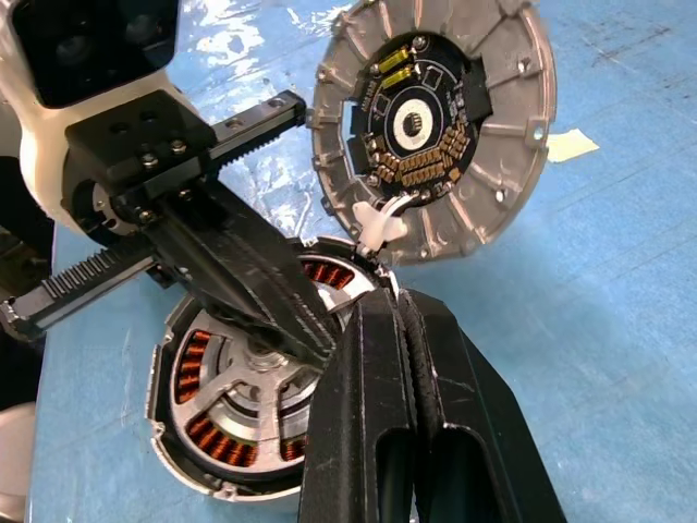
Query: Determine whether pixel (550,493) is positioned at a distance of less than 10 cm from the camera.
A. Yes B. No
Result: A
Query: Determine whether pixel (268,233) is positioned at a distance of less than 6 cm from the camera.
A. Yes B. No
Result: B
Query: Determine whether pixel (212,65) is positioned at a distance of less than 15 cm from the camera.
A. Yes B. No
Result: B
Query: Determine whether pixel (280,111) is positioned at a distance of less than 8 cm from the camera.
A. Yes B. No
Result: B
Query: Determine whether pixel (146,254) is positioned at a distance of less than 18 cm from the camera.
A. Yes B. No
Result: A
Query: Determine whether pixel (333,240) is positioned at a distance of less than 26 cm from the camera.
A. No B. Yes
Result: B
